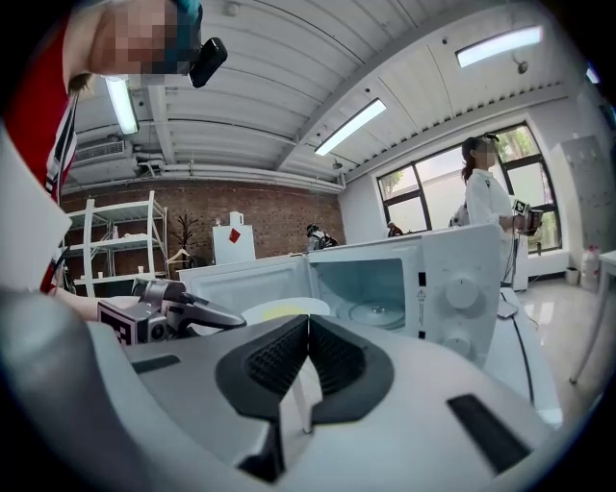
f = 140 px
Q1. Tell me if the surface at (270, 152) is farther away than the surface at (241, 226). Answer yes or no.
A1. yes

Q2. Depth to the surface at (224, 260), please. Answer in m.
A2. 1.66m

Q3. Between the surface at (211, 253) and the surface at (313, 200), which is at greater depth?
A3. the surface at (313, 200)

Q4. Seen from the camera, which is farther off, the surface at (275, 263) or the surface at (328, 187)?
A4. the surface at (328, 187)

